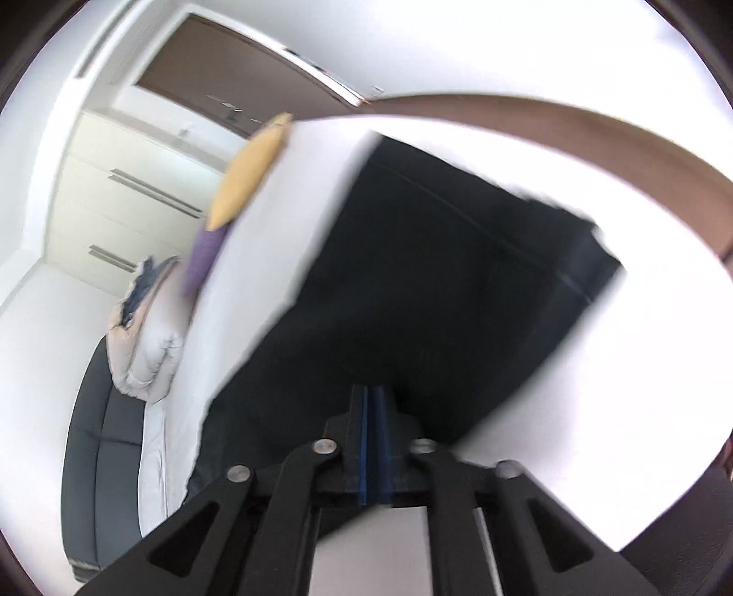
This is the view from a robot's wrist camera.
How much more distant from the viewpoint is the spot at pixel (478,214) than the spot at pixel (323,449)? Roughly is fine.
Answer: 2 inches
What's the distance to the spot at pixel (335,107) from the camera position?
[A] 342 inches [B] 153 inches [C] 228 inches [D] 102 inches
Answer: D
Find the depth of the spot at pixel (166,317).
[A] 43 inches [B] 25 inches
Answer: A
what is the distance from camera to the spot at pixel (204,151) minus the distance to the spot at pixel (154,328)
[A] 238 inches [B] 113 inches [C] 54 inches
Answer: C
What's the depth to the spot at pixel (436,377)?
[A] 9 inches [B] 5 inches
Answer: B
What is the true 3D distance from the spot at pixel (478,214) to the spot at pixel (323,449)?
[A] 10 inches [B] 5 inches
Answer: B
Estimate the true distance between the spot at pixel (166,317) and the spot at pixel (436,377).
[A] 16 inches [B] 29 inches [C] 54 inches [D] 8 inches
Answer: C
